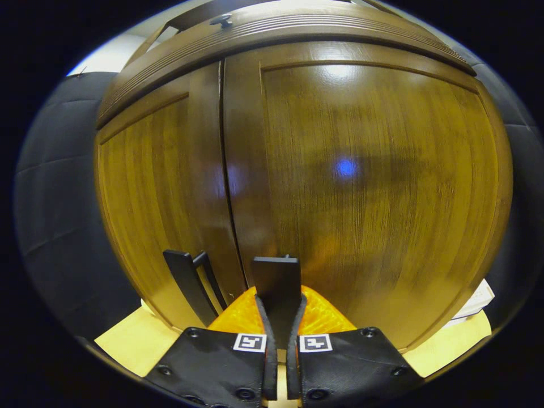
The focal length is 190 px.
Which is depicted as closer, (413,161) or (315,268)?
(413,161)

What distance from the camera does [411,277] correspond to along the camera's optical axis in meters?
0.112

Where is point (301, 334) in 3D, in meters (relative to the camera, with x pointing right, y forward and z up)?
(0.014, 0.067, -0.073)

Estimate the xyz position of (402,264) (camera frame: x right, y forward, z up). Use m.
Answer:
(0.105, 0.113, -0.056)

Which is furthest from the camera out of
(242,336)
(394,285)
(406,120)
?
(394,285)

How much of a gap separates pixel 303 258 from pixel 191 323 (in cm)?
27.3

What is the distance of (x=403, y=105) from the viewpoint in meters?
0.082

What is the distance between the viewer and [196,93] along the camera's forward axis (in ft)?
0.387

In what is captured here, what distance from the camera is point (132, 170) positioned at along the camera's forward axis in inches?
6.43

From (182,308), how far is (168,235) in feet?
0.523

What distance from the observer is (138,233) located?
0.189 m

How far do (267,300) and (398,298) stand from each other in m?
0.128

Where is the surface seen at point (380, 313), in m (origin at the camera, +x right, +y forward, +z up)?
(0.110, 0.130, -0.128)

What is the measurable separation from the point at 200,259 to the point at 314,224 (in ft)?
0.336

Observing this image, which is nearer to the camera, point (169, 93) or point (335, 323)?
point (335, 323)

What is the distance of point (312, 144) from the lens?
0.110 meters

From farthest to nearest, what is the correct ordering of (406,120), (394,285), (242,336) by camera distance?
1. (394,285)
2. (406,120)
3. (242,336)

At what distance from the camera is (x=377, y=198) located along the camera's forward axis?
107mm

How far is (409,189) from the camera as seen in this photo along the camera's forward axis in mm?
98

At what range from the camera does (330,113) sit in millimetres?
101

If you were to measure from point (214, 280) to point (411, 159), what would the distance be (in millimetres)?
203

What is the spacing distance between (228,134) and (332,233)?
10.9cm
